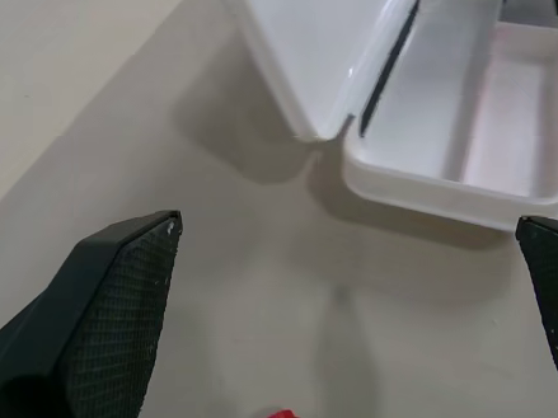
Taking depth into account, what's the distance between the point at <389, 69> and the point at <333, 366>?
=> ~166 mm
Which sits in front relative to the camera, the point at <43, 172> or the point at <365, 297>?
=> The point at <365, 297> is the nearer one.
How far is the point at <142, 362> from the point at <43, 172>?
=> Just about 235 mm.
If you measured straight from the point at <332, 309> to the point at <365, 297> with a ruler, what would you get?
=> Roughly 14 mm.
